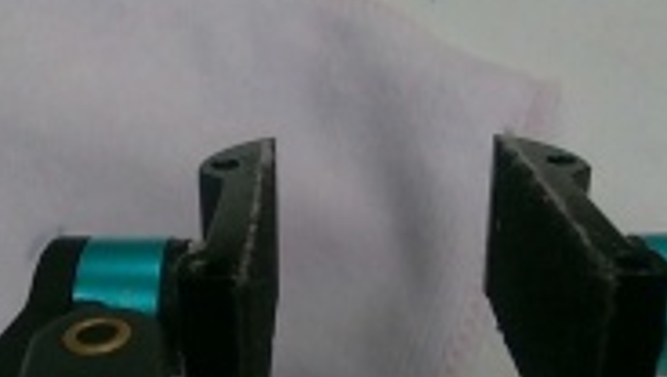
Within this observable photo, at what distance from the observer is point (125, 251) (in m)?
0.083

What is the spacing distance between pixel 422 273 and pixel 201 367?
0.076 metres

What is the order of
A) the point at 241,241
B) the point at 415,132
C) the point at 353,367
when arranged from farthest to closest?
the point at 415,132, the point at 353,367, the point at 241,241

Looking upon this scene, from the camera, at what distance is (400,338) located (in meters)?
0.139

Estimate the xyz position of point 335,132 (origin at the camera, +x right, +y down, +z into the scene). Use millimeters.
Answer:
(0, -11, 160)

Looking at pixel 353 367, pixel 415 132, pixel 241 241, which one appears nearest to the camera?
pixel 241 241

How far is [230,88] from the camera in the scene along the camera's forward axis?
165mm

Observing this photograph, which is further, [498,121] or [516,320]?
[498,121]

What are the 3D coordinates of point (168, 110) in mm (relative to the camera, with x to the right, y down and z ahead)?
(-34, -16, 163)

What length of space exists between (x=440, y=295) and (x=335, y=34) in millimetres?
63

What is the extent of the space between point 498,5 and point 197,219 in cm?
8.2

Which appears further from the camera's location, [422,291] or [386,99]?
[386,99]

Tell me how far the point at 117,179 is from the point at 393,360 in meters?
0.064

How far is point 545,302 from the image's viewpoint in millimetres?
85

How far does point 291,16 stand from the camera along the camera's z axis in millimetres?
175

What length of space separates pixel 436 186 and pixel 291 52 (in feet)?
0.144

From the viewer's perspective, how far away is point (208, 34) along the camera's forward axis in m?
0.173

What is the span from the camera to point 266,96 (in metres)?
0.165

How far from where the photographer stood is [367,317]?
141mm

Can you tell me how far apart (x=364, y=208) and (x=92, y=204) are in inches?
2.08

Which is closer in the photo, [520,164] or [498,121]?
[520,164]

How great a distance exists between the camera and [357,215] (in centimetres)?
15.1

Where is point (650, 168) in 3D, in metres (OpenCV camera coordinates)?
(0.061, -0.004, 0.155)
